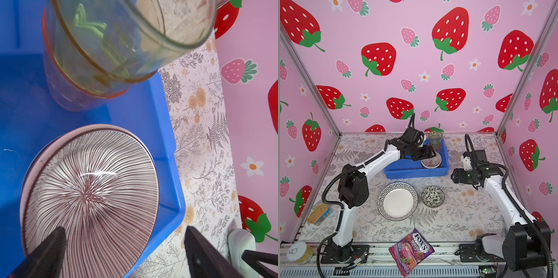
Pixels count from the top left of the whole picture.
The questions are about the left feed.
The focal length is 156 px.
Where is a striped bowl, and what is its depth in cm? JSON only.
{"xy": [91, 191], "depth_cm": 15.6}
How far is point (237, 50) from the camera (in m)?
0.457
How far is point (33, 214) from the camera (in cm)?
10.8
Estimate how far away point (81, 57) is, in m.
0.089
